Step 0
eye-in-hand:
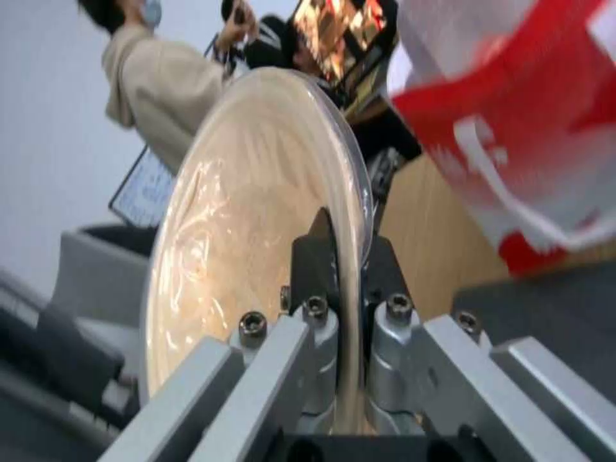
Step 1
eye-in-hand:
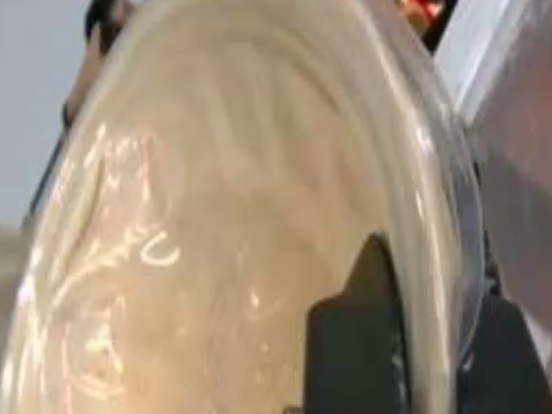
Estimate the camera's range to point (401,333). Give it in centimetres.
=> About 11.8cm
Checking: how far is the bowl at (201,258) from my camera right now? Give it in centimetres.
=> About 20.1cm
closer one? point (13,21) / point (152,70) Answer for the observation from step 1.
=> Point (152,70)
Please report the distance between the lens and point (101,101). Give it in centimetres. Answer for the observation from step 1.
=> About 22.3cm
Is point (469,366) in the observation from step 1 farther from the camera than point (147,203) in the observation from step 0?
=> No
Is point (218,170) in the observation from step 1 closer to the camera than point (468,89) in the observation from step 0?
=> Yes
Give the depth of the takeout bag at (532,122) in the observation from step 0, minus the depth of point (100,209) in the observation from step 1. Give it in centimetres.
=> 3.8cm
